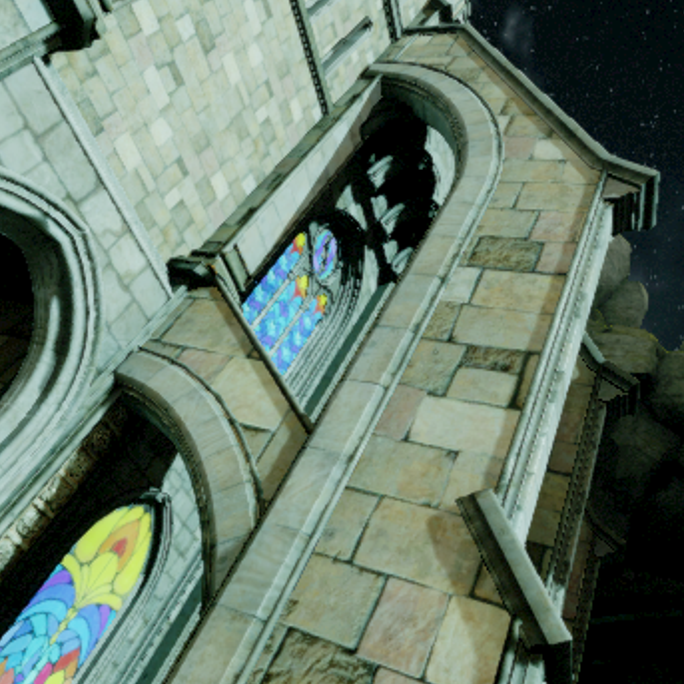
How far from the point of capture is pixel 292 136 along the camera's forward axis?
37.9 ft

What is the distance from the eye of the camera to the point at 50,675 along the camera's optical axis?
10.2m

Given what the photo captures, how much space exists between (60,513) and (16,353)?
373 centimetres

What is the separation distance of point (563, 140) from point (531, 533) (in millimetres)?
6077

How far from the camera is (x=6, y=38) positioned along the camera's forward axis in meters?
6.35

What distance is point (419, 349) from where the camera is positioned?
7.13 metres

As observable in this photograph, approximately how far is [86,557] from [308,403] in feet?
15.6

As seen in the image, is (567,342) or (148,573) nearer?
(567,342)

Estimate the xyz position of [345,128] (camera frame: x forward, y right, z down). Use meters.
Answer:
(12.13, 0.11, -4.07)

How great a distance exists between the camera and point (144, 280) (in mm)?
8528

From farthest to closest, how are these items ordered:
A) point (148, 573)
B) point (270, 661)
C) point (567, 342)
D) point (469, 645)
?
point (148, 573)
point (567, 342)
point (270, 661)
point (469, 645)

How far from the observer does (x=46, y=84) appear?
275 inches

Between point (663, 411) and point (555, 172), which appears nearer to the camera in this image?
point (555, 172)

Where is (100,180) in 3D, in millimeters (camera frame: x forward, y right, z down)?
(7736, -2796, -1903)

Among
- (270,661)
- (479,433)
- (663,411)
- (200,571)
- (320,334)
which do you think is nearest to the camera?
(270,661)

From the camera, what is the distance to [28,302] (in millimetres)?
12442

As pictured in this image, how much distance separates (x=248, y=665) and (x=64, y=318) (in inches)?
184

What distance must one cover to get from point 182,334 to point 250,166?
11.7ft

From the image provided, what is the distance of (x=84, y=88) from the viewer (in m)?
7.84

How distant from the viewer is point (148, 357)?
8281 millimetres

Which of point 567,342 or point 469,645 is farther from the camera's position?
point 567,342

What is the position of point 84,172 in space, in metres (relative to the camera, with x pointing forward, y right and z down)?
(7.54, -2.90, -1.94)

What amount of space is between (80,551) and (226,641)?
780cm
